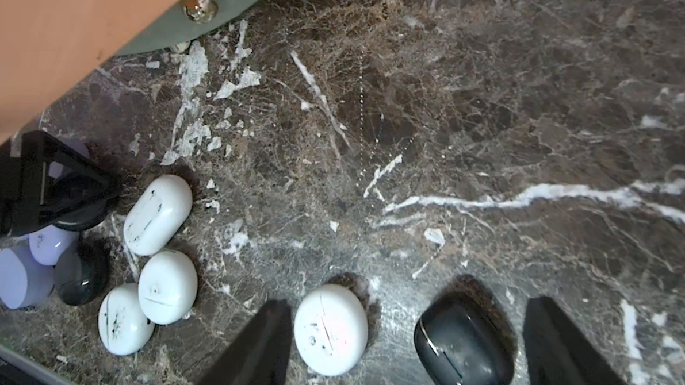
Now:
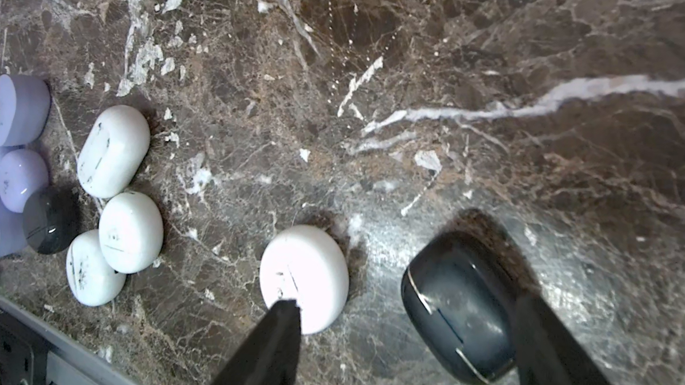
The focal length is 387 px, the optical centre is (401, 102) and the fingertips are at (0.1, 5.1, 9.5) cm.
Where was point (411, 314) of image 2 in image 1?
[422, 356]
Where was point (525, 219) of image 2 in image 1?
[506, 284]
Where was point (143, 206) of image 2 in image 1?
[182, 263]
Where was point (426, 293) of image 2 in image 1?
[435, 339]
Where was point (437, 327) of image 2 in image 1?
[442, 366]
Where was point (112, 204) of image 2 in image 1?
[154, 261]
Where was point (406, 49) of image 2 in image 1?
[420, 150]
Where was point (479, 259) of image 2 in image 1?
[473, 313]
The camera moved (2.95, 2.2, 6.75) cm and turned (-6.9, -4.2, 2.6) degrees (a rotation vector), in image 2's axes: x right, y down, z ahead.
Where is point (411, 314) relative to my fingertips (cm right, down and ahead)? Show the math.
In image 1: (422, 356)
Lens distortion: small
Corrected for the turn = (422, 356) rotated by (6.9, 4.2, -2.6) degrees = (458, 294)
Disparity in x = 458 − 411 = 47 px
Pixels from centre = 458 − 401 = 57 px
Depth = (focal length × move right − pixels from centre × move ahead) / disparity = (387 × 2.95 − 57 × 6.75) / 47 = (1141.65 − 384.75) / 47 = 756.9 / 47 = 16.1 cm
Right of the camera ≈ 0.4 cm
Down from the camera ≈ 8.2 cm
Offset = (right, down, depth) − fingertips = (0.4, 8.2, 16.1) − (0.1, 5.1, 9.5) = (0.3, 3.1, 6.6) cm
Between the fingers? no
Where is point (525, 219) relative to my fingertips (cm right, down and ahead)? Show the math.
In image 1: (506, 284)
Lens distortion: small
Corrected for the turn = (506, 284) rotated by (6.9, 4.2, -2.6) degrees = (538, 228)
Disparity in x = 538 − 525 = 13 px
Pixels from centre = 538 − 401 = 137 px
Depth = (focal length × move right − pixels from centre × move ahead) / disparity = (387 × 2.95 − 137 × 6.75) / 13 = (1141.65 − 924.75) / 13 = 216.9 / 13 = 16.7 cm
Right of the camera ≈ 5.4 cm
Down from the camera ≈ 4.8 cm
Offset = (right, down, depth) − fingertips = (5.4, 4.8, 16.7) − (0.1, 5.1, 9.5) = (5.3, -0.3, 7.2) cm
Between the fingers? no
